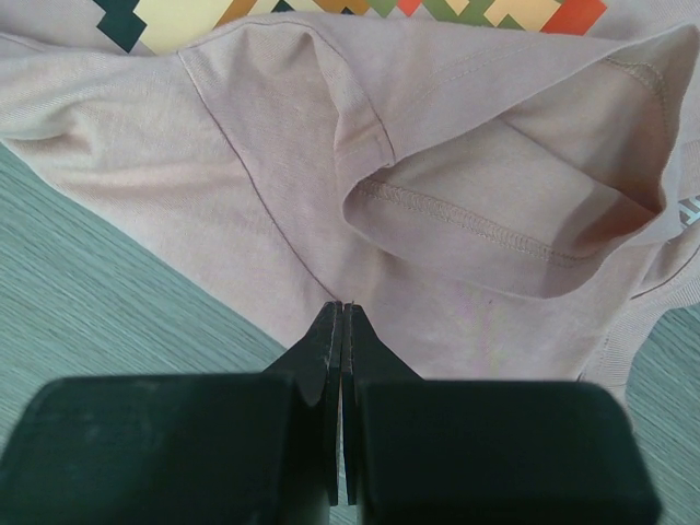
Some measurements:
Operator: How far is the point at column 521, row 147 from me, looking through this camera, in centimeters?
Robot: Around 16.2 centimeters.
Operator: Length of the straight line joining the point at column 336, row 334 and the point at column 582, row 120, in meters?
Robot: Approximately 0.130 meters.
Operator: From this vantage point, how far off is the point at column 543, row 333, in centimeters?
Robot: I'd say 18.0 centimeters.
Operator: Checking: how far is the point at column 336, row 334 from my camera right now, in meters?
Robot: Its depth is about 0.112 meters.
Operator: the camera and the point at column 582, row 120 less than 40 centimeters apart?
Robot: yes
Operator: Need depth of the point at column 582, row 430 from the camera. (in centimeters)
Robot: Somewhere near 3.3 centimeters.
